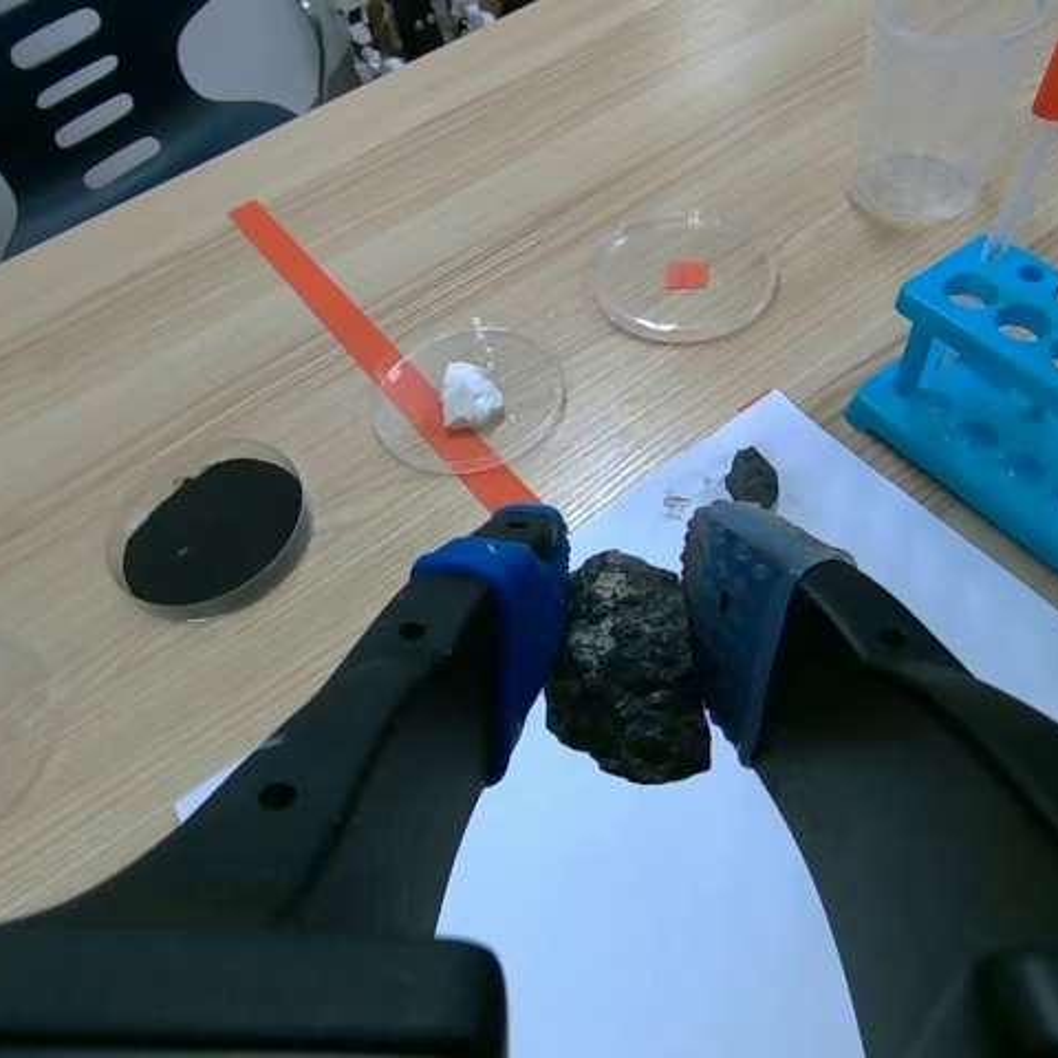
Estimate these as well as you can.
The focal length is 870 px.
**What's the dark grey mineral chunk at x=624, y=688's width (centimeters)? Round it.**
I'd say 2 centimeters.

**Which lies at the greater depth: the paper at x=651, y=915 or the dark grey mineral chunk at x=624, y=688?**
It's the paper.

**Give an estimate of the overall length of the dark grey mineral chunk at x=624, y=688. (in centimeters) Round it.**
Around 4 centimeters long.

